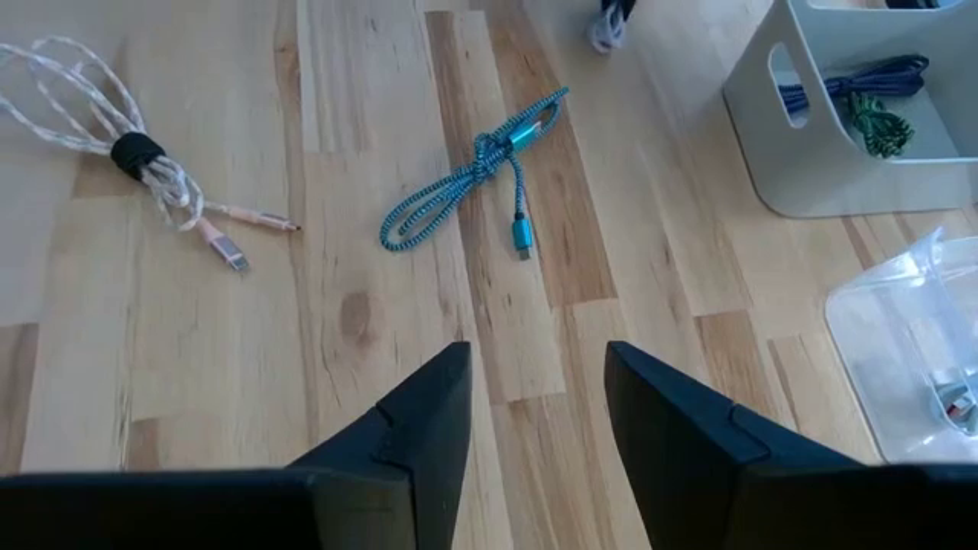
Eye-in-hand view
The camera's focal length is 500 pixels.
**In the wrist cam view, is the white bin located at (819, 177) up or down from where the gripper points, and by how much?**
0.007 meters up

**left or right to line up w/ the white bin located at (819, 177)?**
right

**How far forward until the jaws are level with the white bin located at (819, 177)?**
approximately 0.199 meters

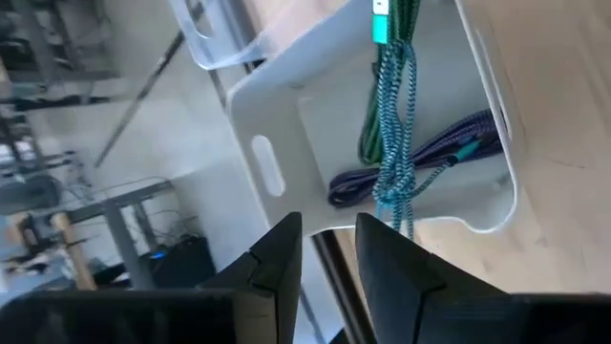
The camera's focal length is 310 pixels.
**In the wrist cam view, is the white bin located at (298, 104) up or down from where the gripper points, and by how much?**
0.017 meters up

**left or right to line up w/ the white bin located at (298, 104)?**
left

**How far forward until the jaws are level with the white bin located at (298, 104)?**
approximately 0.211 meters

